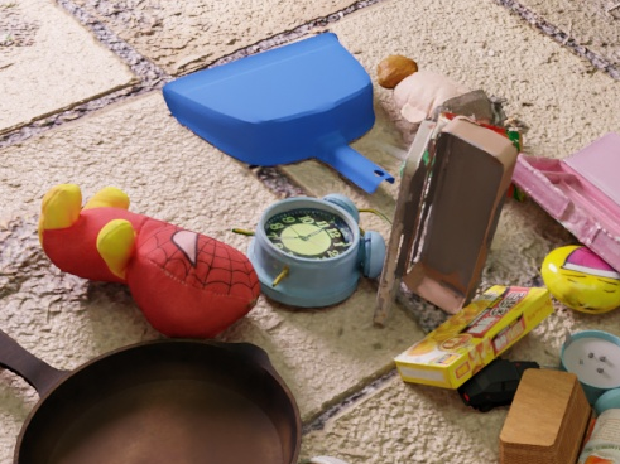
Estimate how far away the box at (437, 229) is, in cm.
109.3
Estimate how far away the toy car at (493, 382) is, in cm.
108.3
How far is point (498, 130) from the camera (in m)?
1.264
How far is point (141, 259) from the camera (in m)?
1.030
